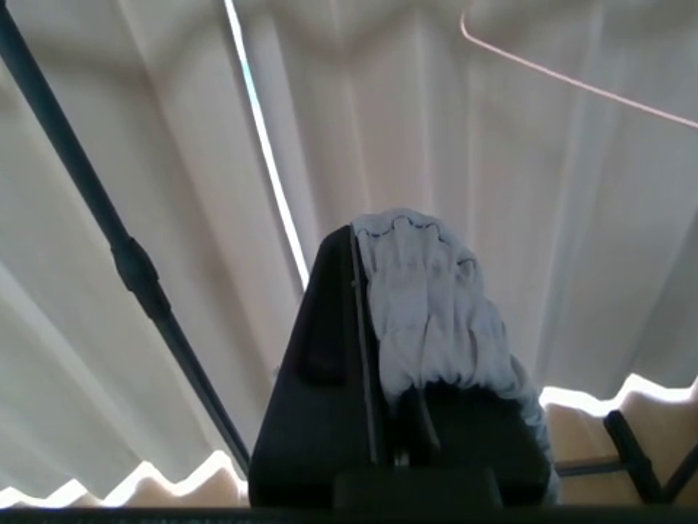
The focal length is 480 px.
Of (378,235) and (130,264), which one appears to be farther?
(130,264)

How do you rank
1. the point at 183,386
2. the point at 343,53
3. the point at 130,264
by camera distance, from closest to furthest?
the point at 130,264
the point at 343,53
the point at 183,386

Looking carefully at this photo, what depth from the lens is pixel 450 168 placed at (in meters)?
0.634

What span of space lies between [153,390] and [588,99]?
84.2 centimetres

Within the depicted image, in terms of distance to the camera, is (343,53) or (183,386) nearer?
(343,53)

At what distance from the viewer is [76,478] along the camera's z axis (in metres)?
1.038

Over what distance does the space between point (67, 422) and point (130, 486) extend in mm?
300

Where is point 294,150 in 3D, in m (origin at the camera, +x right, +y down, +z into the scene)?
(-0.064, -0.130, 0.552)

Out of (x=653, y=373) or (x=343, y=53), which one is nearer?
(x=343, y=53)

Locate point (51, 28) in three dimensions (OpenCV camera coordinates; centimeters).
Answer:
(-29.3, -23.0, 45.4)

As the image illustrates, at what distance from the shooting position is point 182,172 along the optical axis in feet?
2.038

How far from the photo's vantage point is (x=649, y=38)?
565 millimetres

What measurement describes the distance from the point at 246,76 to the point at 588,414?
1.048 m

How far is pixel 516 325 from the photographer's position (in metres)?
0.879

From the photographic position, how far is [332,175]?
2.042ft

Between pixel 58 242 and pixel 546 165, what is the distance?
0.659 meters

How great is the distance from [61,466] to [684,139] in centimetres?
128.2

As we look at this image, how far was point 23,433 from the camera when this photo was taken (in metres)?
0.900

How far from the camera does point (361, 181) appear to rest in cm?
64.9

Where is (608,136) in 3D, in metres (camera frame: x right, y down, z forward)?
(0.347, -0.169, 0.646)

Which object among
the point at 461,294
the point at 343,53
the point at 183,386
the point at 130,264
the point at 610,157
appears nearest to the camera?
the point at 461,294

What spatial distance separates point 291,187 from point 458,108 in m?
0.227

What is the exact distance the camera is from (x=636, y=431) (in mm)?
1065
